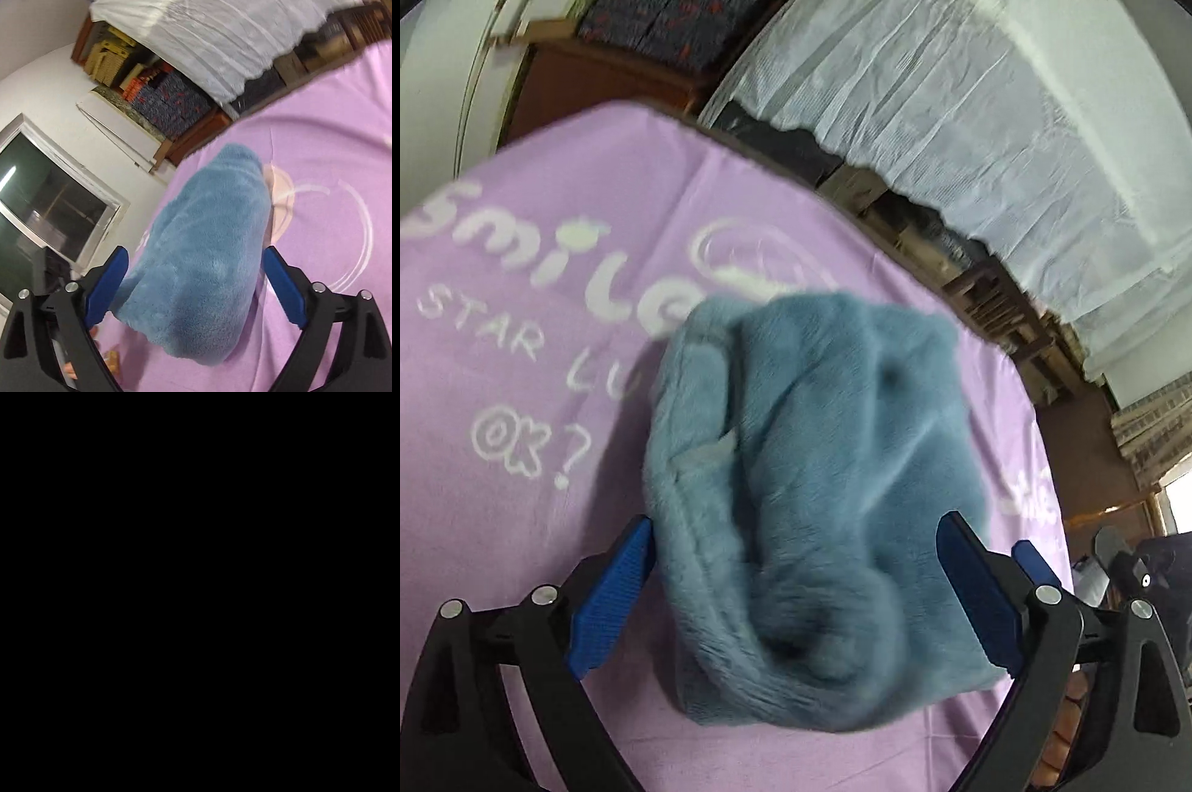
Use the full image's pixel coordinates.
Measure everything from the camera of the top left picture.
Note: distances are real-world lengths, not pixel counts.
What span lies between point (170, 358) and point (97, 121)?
4.886ft

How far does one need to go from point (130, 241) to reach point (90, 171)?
0.569m

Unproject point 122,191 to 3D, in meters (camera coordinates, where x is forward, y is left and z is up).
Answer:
(1.281, 0.530, 0.030)

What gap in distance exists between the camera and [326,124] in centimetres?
22.3

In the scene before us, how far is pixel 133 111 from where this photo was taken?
4.699 ft

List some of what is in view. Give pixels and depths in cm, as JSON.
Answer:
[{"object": "white cloth", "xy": [212, 43], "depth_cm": 72.0}]

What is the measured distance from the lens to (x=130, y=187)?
132.7 cm

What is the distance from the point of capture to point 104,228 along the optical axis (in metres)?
1.223

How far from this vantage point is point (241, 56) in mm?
738

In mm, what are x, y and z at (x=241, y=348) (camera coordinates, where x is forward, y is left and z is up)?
(138, -46, -153)

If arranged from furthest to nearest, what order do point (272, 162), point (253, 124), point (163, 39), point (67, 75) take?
point (67, 75)
point (163, 39)
point (253, 124)
point (272, 162)

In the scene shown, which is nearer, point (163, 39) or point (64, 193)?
point (163, 39)

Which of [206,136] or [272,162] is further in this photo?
[206,136]

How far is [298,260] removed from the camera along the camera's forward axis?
0.541 feet

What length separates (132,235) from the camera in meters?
1.242

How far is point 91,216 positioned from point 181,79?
1.162 metres

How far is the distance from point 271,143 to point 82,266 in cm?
129.0

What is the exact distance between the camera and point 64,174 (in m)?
1.117
